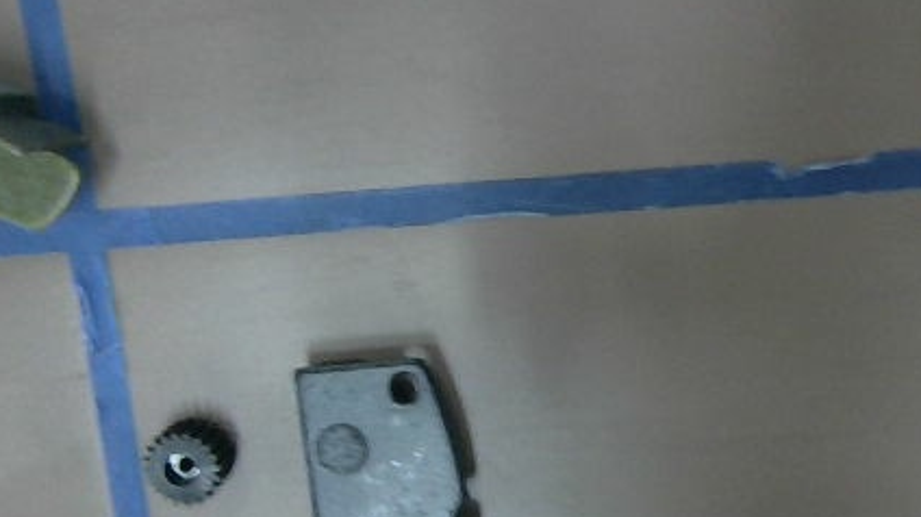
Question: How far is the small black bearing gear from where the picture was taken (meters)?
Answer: 0.263 metres

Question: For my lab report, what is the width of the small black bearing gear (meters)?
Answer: 0.023 metres

